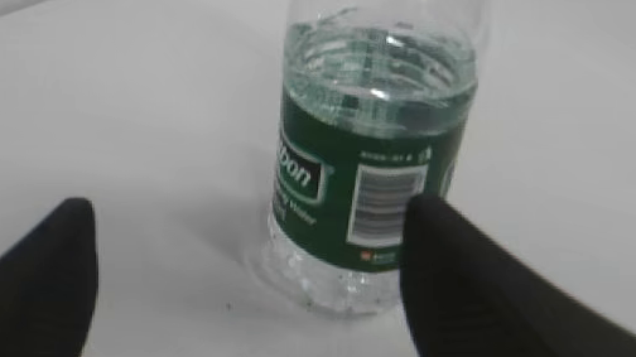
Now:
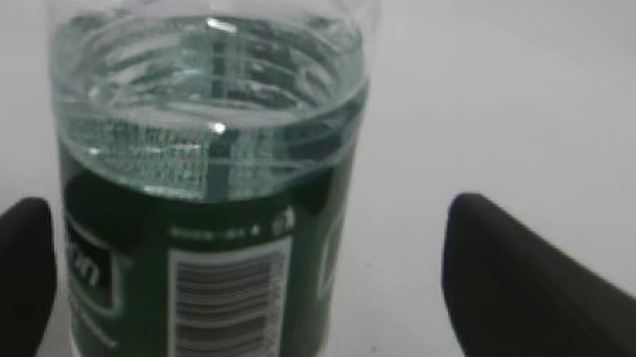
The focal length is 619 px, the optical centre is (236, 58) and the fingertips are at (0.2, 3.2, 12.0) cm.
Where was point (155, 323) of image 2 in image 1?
[343, 208]
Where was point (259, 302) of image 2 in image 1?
[405, 201]
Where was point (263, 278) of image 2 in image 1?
[409, 187]
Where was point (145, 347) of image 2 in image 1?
[334, 223]
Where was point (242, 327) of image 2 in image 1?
[393, 215]
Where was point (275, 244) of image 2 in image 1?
[419, 167]
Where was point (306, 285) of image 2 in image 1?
[432, 196]
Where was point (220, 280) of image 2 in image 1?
[385, 185]
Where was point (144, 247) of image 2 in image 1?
[343, 162]
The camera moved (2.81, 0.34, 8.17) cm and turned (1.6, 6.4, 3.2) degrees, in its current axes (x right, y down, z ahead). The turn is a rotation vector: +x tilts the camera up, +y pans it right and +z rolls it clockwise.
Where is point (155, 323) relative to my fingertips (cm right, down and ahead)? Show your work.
Same point in image 1: (343, 208)
Lens distortion: small
Without the rotation = (343, 208) rotated by (-1.6, -6.4, -3.2) degrees = (282, 220)
Disparity in x = 282 - 155 = 127 px
Pixels from centre = 282 - 236 = 46 px
Depth = (focal length * move right - pixels from centre * move ahead) / disparity = (619 * 2.81 - 46 * 8.17) / 127 = (1739.39 - 375.82) / 127 = 1363.57 / 127 = 10.7 cm
Right of the camera = (x - centre x) * depth / focal length = (155 - 236) * 10.7 / 619 = -1.4 cm
Down from the camera = (y - centre y) * depth / focal length = (323 - 58) * 10.7 / 619 = 4.6 cm
Offset = (right, down, depth) - fingertips = (-1.4, 4.6, 10.7) - (0.2, 3.2, 12.0) = (-1.6, 1.4, -1.3) cm
If I closed now, would that point be between the fingertips? yes
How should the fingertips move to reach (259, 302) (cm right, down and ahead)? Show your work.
Same point in image 1: (405, 201)
Lens distortion: small
Without the rotation = (405, 201) rotated by (-1.6, -6.4, -3.2) degrees = (341, 208)
Disparity in y = 208 - 302 = -94 px
Pixels from centre = 208 - 58 = 150 px
Depth = (focal length * move down - pixels from centre * move ahead) / disparity = (619 * 0.34 - 150 * 8.17) / (-94) = (210.46 - 1225.5) / (-94) = -1015.04 / (-94) = 10.8 cm
Right of the camera = (x - centre x) * depth / focal length = (259 - 236) * 10.8 / 619 = 0.4 cm
Down from the camera = (y - centre y) * depth / focal length = (302 - 58) * 10.8 / 619 = 4.3 cm
Offset = (right, down, depth) - fingertips = (0.4, 4.3, 10.8) - (0.2, 3.2, 12.0) = (0.2, 1.1, -1.2) cm
If I closed now, would that point be between the fingertips? yes
